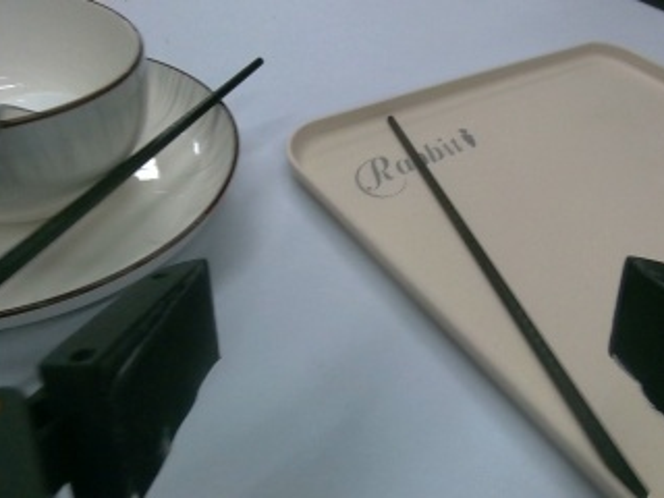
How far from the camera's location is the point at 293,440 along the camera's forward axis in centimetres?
15.9

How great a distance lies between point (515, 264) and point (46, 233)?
201 millimetres

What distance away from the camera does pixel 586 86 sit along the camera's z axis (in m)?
0.367

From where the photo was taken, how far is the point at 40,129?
0.150 metres

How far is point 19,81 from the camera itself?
217mm

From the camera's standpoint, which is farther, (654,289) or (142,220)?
(142,220)

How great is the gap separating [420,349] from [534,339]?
0.169ft

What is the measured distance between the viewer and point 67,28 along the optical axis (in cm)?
20.9

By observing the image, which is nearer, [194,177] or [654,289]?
[654,289]

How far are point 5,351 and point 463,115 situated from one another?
287mm

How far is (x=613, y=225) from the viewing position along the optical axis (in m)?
0.250

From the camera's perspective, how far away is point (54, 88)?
21.8 cm

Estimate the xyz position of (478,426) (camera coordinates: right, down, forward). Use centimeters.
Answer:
(5.6, 6.8, 16.7)

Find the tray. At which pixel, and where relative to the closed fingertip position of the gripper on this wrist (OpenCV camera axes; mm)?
(600, 175), offset (158, -56, 169)

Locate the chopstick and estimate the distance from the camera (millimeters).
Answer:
(492,277), 213 millimeters

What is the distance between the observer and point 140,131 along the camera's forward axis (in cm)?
19.9

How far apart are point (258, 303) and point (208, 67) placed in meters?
0.202

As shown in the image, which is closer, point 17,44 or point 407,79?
point 17,44

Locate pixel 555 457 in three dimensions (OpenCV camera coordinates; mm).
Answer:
(83, 78, 161)
